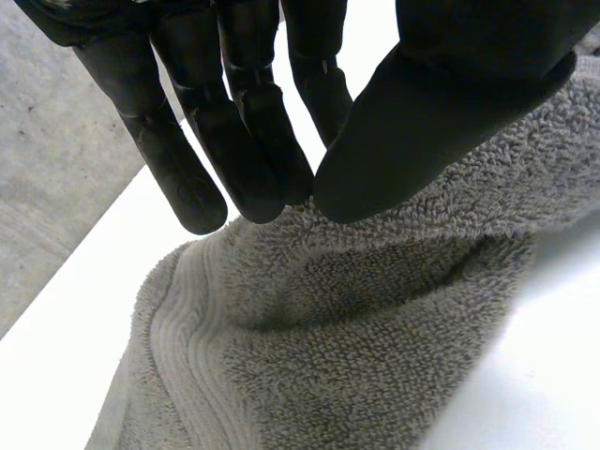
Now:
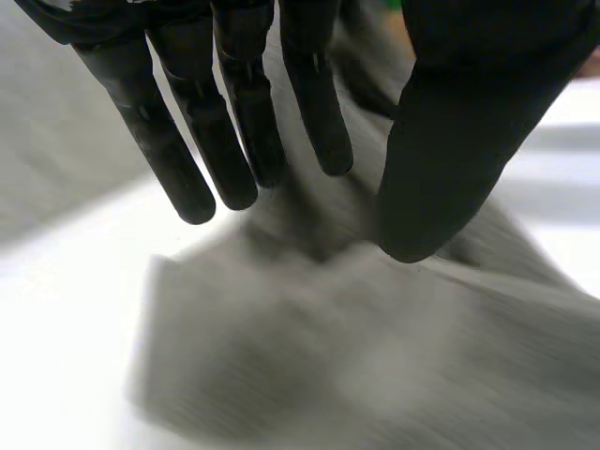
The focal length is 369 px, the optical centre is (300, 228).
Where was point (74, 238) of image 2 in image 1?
[83, 256]
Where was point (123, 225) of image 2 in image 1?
[133, 216]
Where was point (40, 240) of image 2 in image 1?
[44, 275]
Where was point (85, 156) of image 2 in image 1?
[46, 161]
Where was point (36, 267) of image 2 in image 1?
[59, 301]
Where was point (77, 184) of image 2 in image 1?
[53, 197]
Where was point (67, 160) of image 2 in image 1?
[28, 173]
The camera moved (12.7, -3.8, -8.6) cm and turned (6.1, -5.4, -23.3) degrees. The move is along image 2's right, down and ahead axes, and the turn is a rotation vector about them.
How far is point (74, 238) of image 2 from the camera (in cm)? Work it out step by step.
Match in image 1: (83, 256)
Lens distortion: small
With the camera's turn undone = (83, 256) rotated by (-6.1, 5.4, 23.3) degrees = (125, 215)
Shift in x = 125 - 74 = 51 px
Pixels from centre = 125 - 300 = -175 px
Depth = (focal length * move right - pixels from centre * move ahead) / shift = (369 * 12.7 - (-175) * (-8.6)) / 51 = (4686.3 - 1505) / 51 = 3181.3 / 51 = 62.4 cm
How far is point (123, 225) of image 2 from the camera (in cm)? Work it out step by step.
Match in image 1: (133, 216)
Lens distortion: small
With the camera's turn undone = (133, 216) rotated by (-6.1, 5.4, 23.3) degrees = (183, 198)
Shift in x = 183 - 123 = 60 px
Pixels from centre = 183 - 300 = -117 px
Depth = (focal length * move right - pixels from centre * move ahead) / shift = (369 * 12.7 - (-117) * (-8.6)) / 60 = (4686.3 - 1006.2) / 60 = 3680.1 / 60 = 61.3 cm
